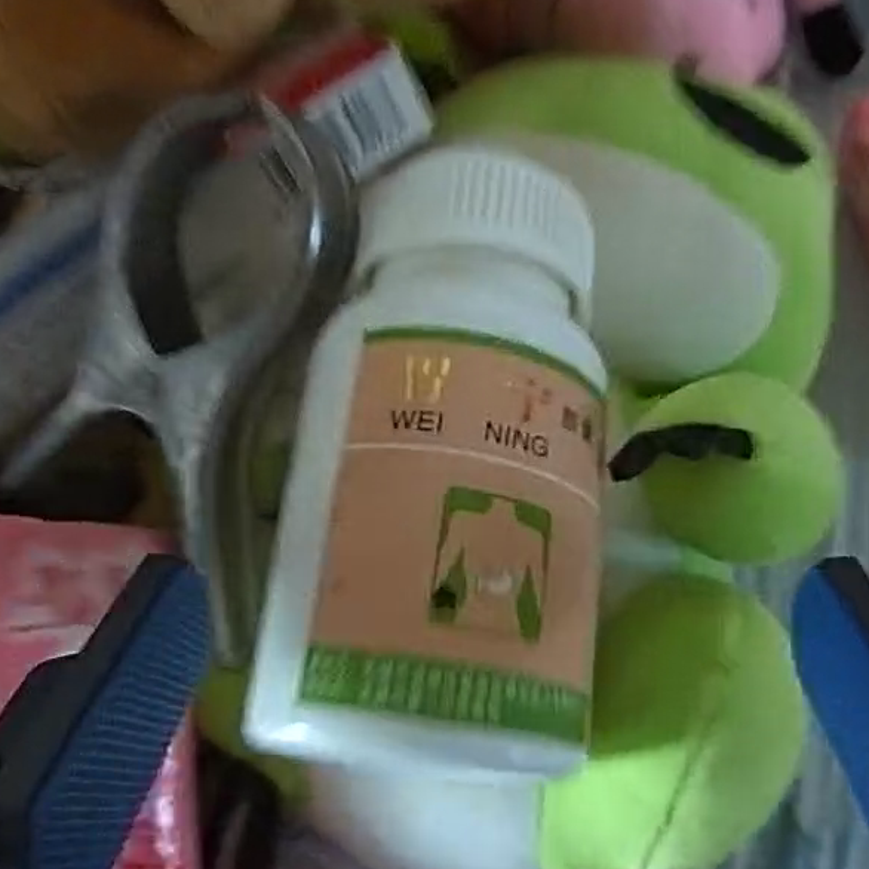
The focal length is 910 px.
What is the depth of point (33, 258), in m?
0.187
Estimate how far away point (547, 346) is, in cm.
14.3
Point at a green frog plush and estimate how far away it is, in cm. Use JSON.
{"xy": [703, 181], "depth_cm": 19.0}
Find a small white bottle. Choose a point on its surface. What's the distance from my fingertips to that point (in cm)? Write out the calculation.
Where the fingertips would meet: pixel (508, 574), depth ~ 12.9 cm
Small white bottle: pixel (430, 616), depth ~ 11.6 cm
Ahead = object depth - fingertip depth = 11.6 - 12.9 = -1.3 cm
Right of the fingertips ~ -1.0 cm
Down from the fingertips ~ 0.2 cm
Straight-line distance = sqrt(ahead**2 + right**2 + down**2) = sqrt((-1.3)**2 + (-1.0)**2 + 0.2**2) = 1.7 cm
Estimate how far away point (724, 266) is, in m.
0.190
